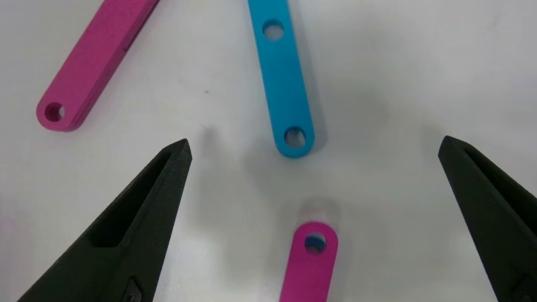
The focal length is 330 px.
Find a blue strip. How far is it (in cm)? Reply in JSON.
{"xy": [286, 97], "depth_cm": 14.4}
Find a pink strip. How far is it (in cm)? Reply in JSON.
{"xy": [310, 266], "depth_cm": 13.7}
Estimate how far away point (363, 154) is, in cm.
15.0
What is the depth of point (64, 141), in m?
0.15
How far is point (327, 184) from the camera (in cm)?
15.0
